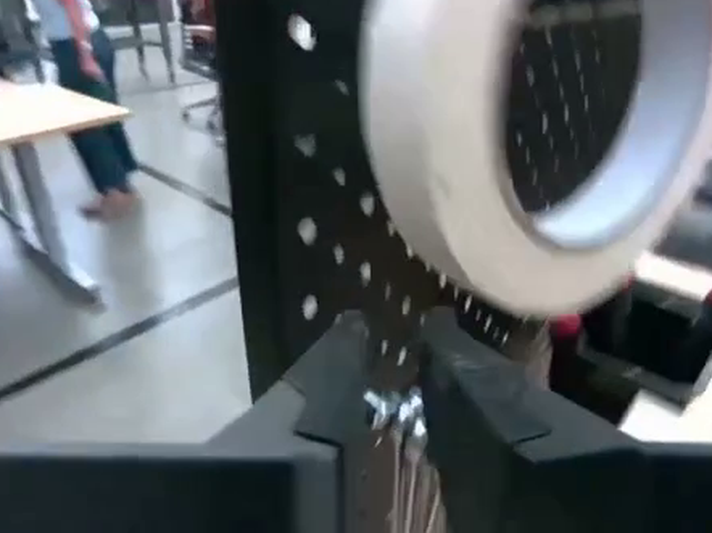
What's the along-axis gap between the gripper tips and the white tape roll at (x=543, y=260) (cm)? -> 5 centimetres ahead.
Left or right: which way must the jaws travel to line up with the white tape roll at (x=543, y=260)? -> That's right.
